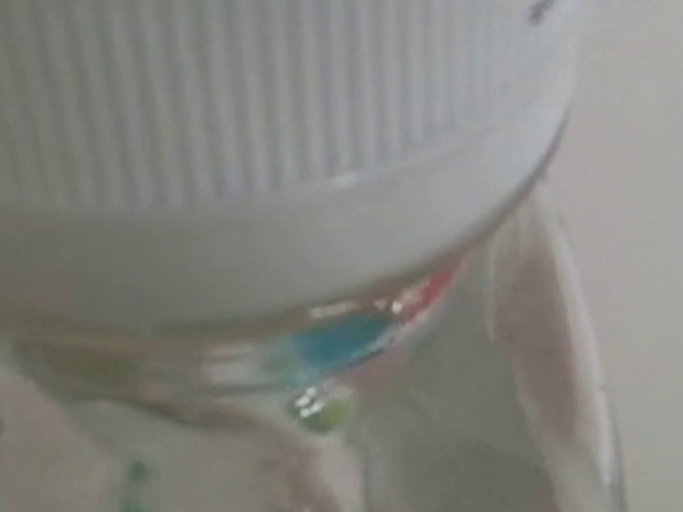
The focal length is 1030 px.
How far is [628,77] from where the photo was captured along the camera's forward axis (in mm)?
599

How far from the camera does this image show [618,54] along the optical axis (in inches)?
23.22

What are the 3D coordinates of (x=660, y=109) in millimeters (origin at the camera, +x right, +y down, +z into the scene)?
(187, -86, 614)

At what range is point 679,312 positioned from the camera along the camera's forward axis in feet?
2.424

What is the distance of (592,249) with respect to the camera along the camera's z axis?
2.307ft

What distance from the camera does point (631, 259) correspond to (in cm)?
70.7

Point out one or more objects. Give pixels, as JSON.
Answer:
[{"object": "white-capped clear bottle", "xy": [233, 471]}]

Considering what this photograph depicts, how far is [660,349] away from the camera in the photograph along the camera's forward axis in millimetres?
770

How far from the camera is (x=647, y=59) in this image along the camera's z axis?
23.19 inches

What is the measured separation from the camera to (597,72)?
0.600m
